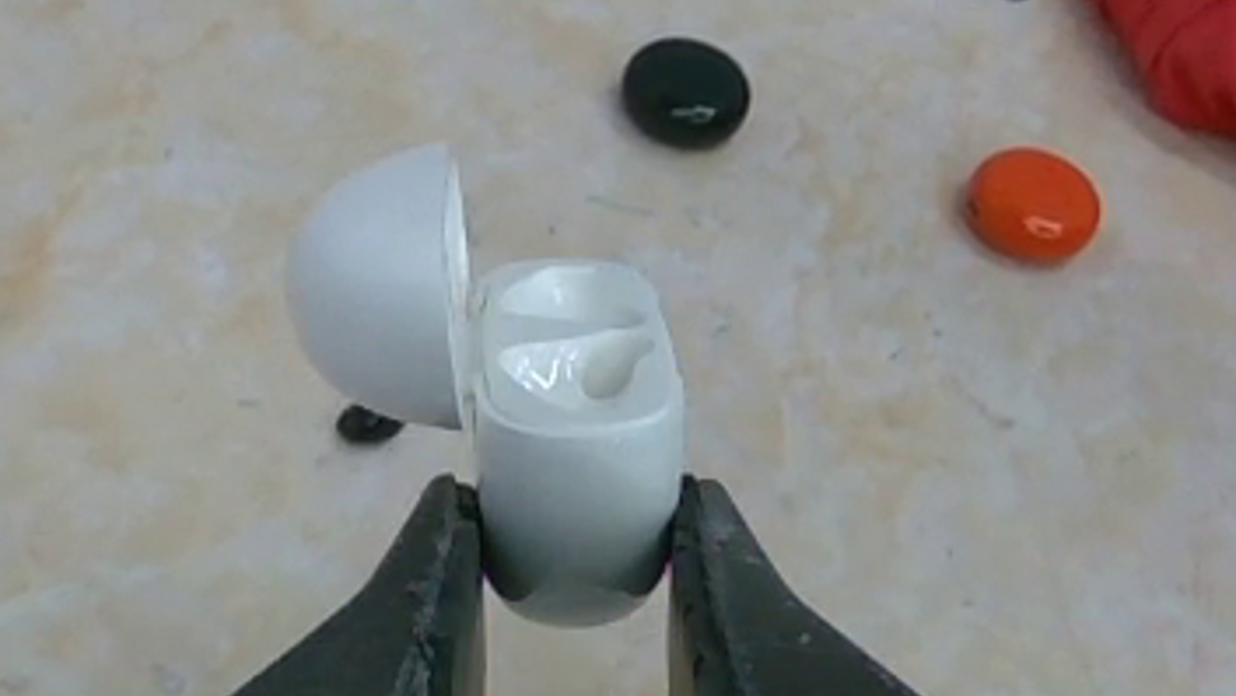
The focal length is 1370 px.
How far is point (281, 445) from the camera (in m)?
0.41
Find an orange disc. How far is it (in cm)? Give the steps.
Location: (1031, 201)
Opposite edges: (968, 204), (1097, 204)
Span in pixels = 1097 - 968 = 129 px
Real span ≈ 4.7 cm
Depth = focal length · real span / span in pixels = 1370 · 4.7 / 129 = 49.9 cm
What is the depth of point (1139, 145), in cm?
55.8
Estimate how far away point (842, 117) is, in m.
0.54
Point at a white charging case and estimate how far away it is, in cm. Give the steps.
Location: (547, 358)
Opposite edges: (359, 172), (666, 554)
Span in pixels = √((666 - 359)² + (554 - 172)²) = 490 px
Real span ≈ 4.9 cm
Depth = focal length · real span / span in pixels = 1370 · 4.9 / 490 = 13.7 cm
